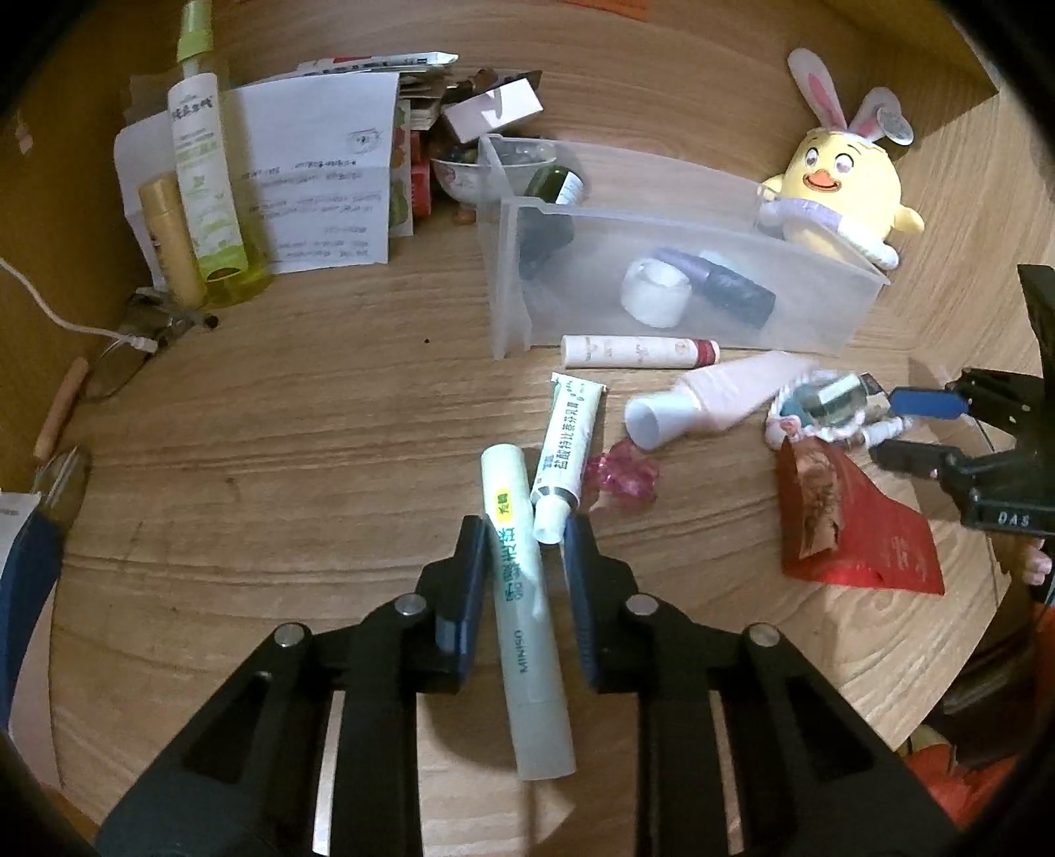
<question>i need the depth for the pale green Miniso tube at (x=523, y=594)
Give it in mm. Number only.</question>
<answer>109</answer>
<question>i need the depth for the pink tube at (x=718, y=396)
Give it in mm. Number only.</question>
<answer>166</answer>
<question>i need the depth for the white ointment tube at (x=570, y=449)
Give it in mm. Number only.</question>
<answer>138</answer>
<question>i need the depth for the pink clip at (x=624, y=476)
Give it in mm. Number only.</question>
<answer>151</answer>
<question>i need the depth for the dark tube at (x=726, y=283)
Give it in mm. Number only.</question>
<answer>176</answer>
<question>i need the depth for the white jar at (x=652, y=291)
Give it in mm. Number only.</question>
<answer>176</answer>
